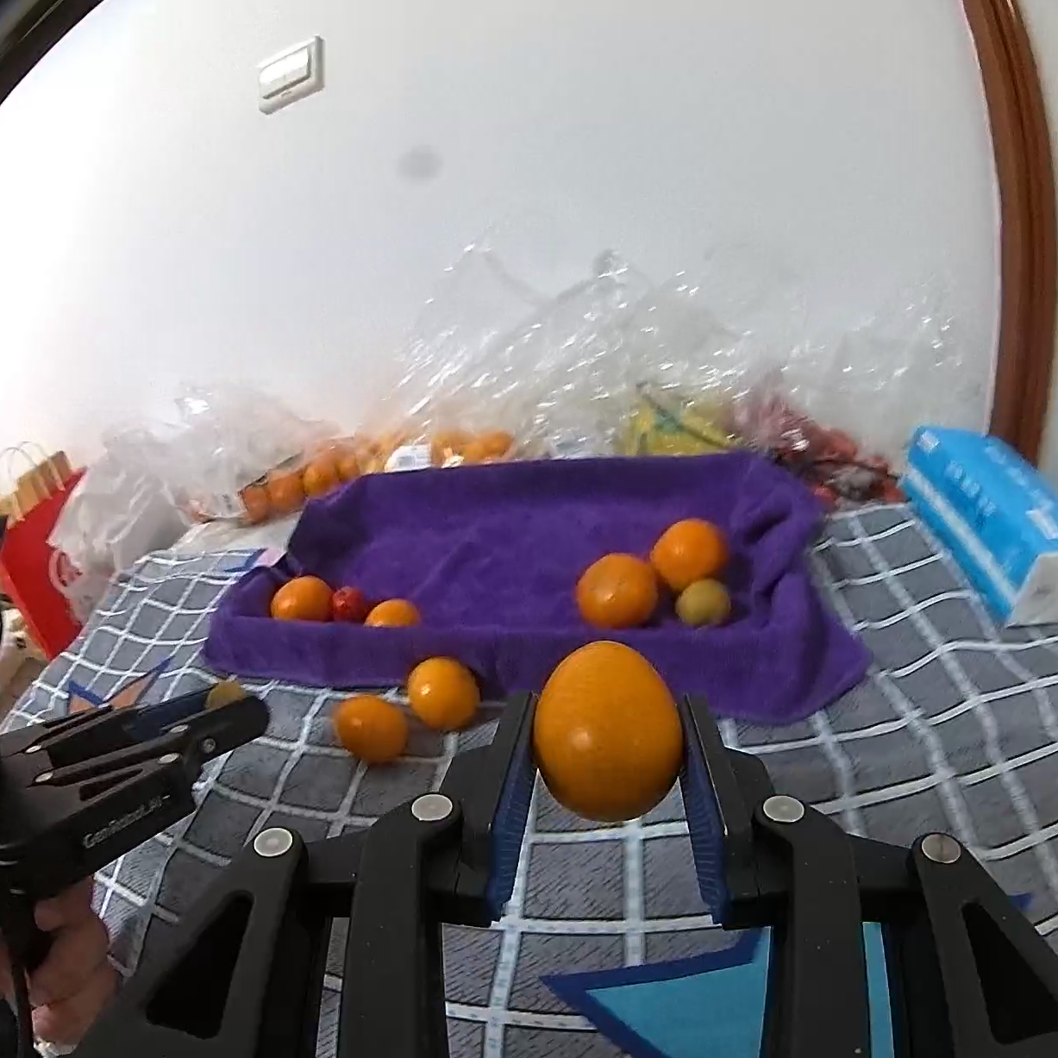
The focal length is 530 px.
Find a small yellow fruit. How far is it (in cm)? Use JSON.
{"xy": [705, 603], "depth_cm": 26.9}
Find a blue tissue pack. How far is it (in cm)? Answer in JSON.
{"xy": [1026, 548], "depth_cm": 22.5}
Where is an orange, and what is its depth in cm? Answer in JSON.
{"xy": [604, 735], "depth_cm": 9.7}
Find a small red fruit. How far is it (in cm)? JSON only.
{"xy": [350, 606], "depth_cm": 30.1}
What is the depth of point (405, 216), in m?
0.426
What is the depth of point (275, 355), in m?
0.505
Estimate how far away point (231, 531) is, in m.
0.460
